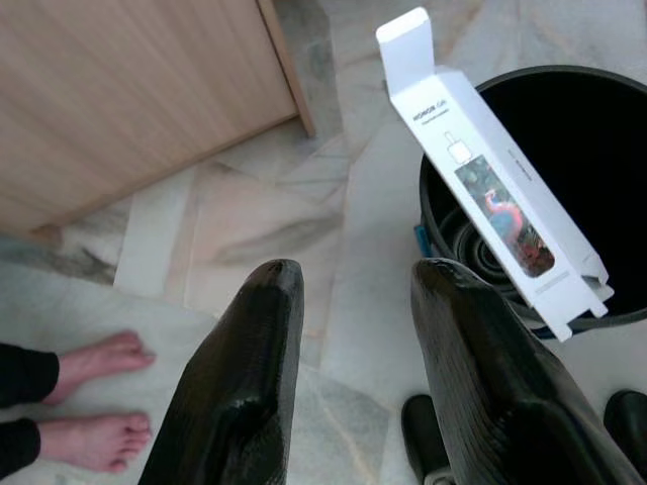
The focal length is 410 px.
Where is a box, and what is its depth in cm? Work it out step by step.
Location: (547, 257)
Endpoints: (383, 25), (585, 311)
Apparent size = √((585 - 383)² + (311 - 25)²) = 350 px
Actual size ≈ 32.8 cm
Depth = focal length · actual size / apparent size = 410 · 32.8 / 350 = 38.4 cm
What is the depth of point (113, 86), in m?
0.53
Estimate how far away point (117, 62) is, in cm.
50.3
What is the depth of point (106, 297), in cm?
78.6
